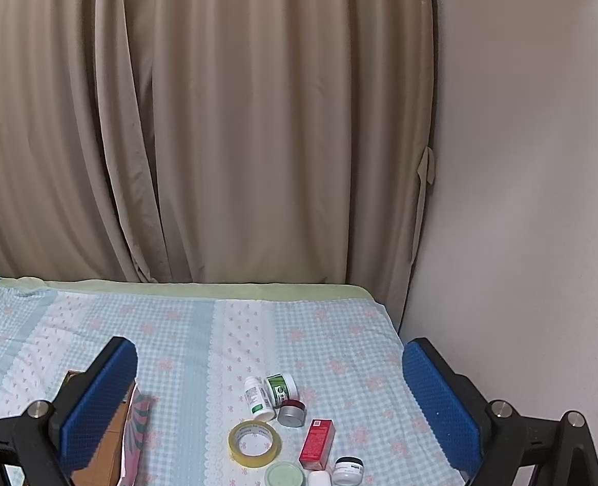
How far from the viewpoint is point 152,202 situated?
96.4cm

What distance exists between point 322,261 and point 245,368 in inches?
19.09

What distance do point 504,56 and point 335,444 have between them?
3.072 feet

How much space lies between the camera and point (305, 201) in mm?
978

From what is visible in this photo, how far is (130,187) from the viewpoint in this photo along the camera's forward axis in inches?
35.20

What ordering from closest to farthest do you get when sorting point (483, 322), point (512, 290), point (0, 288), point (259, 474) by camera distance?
1. point (259, 474)
2. point (512, 290)
3. point (483, 322)
4. point (0, 288)

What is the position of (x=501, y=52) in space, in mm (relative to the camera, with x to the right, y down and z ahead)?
(501, -453, 535)

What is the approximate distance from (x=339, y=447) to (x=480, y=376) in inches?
15.41

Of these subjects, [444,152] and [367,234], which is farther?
[367,234]

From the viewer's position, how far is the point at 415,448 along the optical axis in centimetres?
51.0

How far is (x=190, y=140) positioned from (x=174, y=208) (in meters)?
0.228

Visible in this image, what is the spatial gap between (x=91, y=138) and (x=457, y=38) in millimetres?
1128

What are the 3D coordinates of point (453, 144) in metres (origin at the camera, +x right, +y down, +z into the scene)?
(0.449, -0.280, 0.794)

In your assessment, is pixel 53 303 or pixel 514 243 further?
pixel 53 303

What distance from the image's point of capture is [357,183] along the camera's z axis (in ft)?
3.228

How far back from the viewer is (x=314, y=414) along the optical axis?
598 millimetres

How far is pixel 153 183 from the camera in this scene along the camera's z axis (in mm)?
942

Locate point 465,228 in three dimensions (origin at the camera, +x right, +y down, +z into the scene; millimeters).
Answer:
(449, -39, 761)

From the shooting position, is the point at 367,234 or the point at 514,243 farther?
the point at 367,234

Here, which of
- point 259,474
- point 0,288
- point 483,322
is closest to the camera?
point 259,474

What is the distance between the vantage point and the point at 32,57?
573 millimetres

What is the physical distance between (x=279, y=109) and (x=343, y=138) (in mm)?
205

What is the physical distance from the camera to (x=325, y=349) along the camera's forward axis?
0.777 meters
